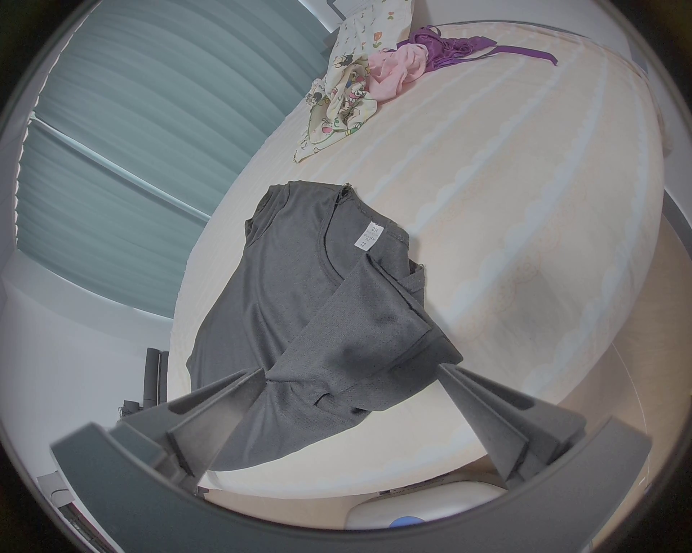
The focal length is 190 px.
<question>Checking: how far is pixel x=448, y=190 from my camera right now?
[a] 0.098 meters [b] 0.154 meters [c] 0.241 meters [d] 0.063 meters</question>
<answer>[b]</answer>
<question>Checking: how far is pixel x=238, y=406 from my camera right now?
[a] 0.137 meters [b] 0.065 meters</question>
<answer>[b]</answer>
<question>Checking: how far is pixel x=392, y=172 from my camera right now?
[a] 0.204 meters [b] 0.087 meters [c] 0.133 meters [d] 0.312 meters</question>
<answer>[a]</answer>
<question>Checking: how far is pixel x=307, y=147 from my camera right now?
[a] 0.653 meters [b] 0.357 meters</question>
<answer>[b]</answer>
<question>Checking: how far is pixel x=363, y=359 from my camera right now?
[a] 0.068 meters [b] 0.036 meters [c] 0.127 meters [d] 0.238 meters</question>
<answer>[c]</answer>
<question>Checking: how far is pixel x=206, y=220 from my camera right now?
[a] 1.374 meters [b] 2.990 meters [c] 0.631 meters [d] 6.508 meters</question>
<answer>[a]</answer>
